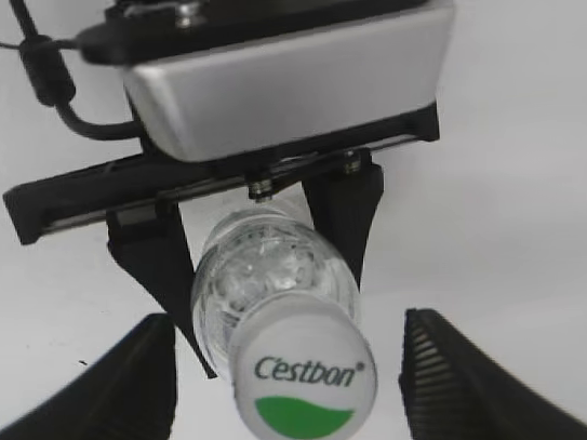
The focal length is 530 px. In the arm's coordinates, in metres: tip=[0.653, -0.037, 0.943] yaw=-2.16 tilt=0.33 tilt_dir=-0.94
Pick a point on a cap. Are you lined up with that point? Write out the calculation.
Cap: at (304, 378)
Where the gripper would land: (293, 350)
Gap right in the picture ≈ -0.001 m
Gap up in the picture ≈ 0.001 m
Picture right, in the arm's axes = (cos(yaw), sin(yaw)) = (cos(-2.16), sin(-2.16)) = (-0.556, -0.831)
Picture up, in the arm's axes = (-sin(yaw), cos(yaw)) = (0.831, -0.556)
Move = gap right × picture right + gap up × picture up = -0.001 × (-0.556, -0.831) + 0.001 × (0.831, -0.556) = (0.001, 0.000) m
Target = tip + move = (0.653, -0.037) + (0.001, 0.000) = (0.654, -0.037) m
Length of the move = √(0.001² + 0.000²) = 0.001 m
Lined up (within 0.02 m)? 0.001 < 0.02, so yes
